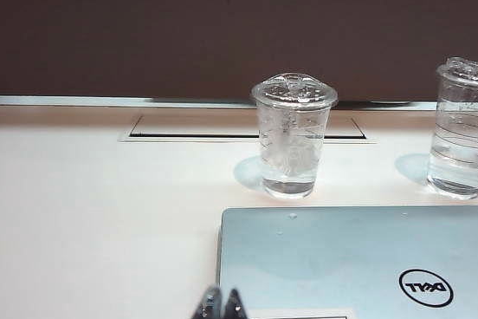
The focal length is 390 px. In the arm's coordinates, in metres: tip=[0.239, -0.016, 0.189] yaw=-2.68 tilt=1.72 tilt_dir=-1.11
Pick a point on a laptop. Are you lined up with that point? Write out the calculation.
Laptop: pixel (385, 278)
Spot straight below the gripper: below the picture
Error right in the picture ≈ 0.110 m
Error up in the picture ≈ 0.187 m
Picture right, in the arm's axes = (cos(yaw), sin(yaw)) = (cos(-2.68), sin(-2.68)) = (-0.895, -0.445)
Picture up, in the arm's axes = (-sin(yaw), cos(yaw)) = (0.445, -0.895)
Move = error right × picture right + error up × picture up = 0.110 × (-0.895, -0.445) + 0.187 × (0.445, -0.895) = (-0.015, -0.216) m
Target = tip + move = (0.239, -0.016) + (-0.015, -0.216) = (0.224, -0.232) m
Distance to move = √((-0.015)² + (-0.216)²) = 0.217 m
Lined up (within 0.02 m)? 0.217 ≥ 0.02, so no
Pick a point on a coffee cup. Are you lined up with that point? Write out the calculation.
Coffee cup: pixel (294, 146)
Spot straight below the gripper: below the picture
Error right in the picture ≈ 0.043 m
Error up in the picture ≈ 0.322 m
Picture right, in the arm's axes = (cos(yaw), sin(yaw)) = (cos(-2.68), sin(-2.68)) = (-0.895, -0.445)
Picture up, in the arm's axes = (-sin(yaw), cos(yaw)) = (0.445, -0.895)
Move = error right × picture right + error up × picture up = 0.043 × (-0.895, -0.445) + 0.322 × (0.445, -0.895) = (0.105, -0.307) m
Target = tip + move = (0.239, -0.016) + (0.105, -0.307) = (0.344, -0.323) m
Distance to move = √(0.105² + (-0.307)²) = 0.324 m
Lined up (within 0.02 m)? 0.324 ≥ 0.02, so no
